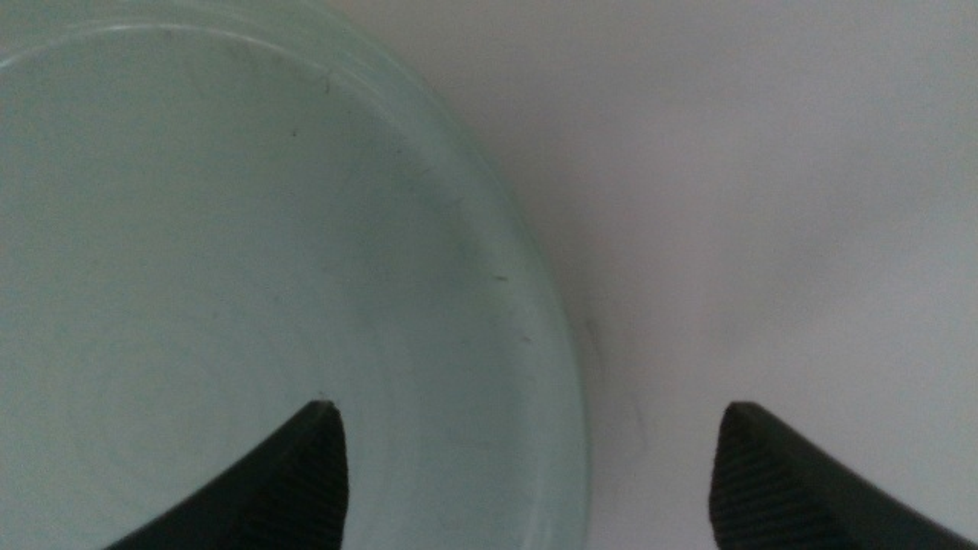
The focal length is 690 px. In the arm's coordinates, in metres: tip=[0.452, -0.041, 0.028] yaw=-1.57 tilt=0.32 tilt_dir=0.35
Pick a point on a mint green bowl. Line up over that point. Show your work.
Mint green bowl: at (269, 257)
Spot straight below the gripper: (528, 433)
Gap right in the picture ≈ -0.055 m
Gap up in the picture ≈ 0.036 m
Picture right, in the arm's axes = (cos(yaw), sin(yaw)) = (cos(-1.57), sin(-1.57)) = (0.001, -1.000)
Picture up, in the arm's axes = (-sin(yaw), cos(yaw)) = (1.000, 0.001)
Move = gap right × picture right + gap up × picture up = -0.055 × (0.001, -1.000) + 0.036 × (1.000, 0.001) = (0.036, 0.055) m
New position = tip + move = (0.452, -0.041) + (0.036, 0.055) = (0.488, 0.014) m
Length of the move = √(0.036² + 0.055²) = 0.066 m
Lined up before moving (within 0.02 m)? 0.066 ≥ 0.02, so no
